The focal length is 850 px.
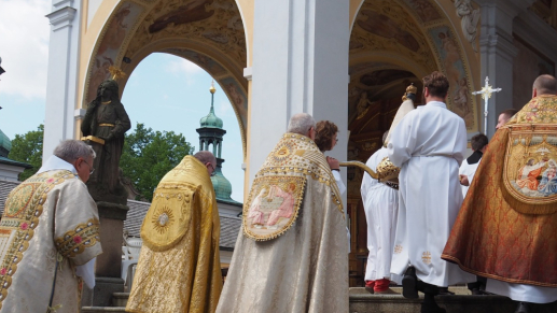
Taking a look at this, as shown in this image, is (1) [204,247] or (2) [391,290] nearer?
(1) [204,247]

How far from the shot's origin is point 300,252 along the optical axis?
5.60 m

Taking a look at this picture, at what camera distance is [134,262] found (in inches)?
823

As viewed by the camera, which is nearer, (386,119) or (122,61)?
(122,61)

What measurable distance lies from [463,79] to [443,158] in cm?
991

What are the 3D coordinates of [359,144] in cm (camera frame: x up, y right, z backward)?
(30, 207, -2162)

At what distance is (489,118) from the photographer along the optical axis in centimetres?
1591

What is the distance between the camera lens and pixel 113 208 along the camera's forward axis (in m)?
10.1

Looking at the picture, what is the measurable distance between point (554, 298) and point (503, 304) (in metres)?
0.48

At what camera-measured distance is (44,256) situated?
14.3ft

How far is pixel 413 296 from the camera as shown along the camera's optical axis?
649 centimetres

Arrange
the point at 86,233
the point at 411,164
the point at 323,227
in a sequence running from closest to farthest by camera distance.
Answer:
1. the point at 86,233
2. the point at 323,227
3. the point at 411,164

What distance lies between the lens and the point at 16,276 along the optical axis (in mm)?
4324

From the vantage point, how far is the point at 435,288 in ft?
20.6

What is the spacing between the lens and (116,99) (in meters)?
10.7

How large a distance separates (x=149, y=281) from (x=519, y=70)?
499 inches

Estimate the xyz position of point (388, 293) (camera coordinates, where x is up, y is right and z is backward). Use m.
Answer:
(-1.33, 1.07, -8.18)

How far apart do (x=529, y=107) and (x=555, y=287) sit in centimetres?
142

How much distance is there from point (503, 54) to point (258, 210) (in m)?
11.9

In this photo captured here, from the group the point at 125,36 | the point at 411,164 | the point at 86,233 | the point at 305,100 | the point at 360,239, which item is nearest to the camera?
the point at 86,233

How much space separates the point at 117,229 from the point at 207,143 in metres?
47.5

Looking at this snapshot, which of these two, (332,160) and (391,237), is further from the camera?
(391,237)

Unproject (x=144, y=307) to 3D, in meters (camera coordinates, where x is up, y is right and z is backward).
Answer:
(-1.22, -1.08, -6.91)
